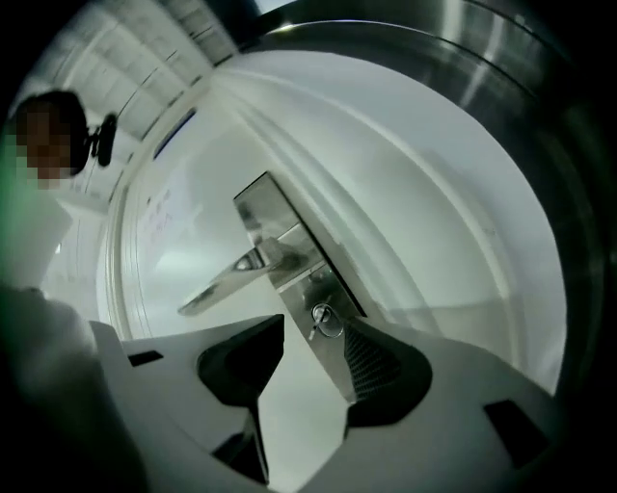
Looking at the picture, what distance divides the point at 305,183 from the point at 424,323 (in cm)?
17.8

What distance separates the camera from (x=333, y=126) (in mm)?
128

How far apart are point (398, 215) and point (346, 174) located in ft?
0.194

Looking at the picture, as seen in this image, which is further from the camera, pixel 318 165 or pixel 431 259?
pixel 318 165

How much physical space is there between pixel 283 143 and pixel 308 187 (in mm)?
75

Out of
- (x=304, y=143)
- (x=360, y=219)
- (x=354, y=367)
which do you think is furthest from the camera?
(x=304, y=143)

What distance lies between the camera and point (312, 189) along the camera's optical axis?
0.141 m

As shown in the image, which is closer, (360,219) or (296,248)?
(360,219)

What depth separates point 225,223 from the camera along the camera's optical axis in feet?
0.673

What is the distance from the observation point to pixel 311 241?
0.156m

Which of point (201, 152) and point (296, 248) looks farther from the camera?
point (201, 152)

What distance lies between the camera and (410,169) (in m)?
0.104

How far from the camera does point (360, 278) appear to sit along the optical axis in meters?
0.144

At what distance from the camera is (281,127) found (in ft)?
0.521

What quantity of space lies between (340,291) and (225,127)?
42.0cm

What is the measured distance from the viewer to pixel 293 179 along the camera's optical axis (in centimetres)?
18.1

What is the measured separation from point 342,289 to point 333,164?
0.125 metres

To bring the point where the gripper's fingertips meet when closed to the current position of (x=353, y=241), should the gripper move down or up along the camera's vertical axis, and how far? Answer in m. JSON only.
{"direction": "up", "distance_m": 0.058}

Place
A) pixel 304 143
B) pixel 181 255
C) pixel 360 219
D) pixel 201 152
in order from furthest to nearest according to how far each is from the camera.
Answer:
pixel 201 152, pixel 181 255, pixel 304 143, pixel 360 219

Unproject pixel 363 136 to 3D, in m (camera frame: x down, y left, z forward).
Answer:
(-0.108, -0.054, 0.118)

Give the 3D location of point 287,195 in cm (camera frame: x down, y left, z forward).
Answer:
(-6.6, 2.8, 18.1)

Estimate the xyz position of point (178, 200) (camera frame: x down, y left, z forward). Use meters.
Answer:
(-0.104, 0.295, 0.256)

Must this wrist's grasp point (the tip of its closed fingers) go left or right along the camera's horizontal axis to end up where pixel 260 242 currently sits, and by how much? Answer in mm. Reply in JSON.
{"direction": "left", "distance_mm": 54}

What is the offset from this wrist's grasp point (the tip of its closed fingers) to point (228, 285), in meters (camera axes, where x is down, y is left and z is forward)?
(-0.020, 0.061, 0.004)

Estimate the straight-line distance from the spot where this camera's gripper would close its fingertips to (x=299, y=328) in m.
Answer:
0.057

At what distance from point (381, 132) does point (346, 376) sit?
261 mm

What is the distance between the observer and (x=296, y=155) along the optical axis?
0.490 feet
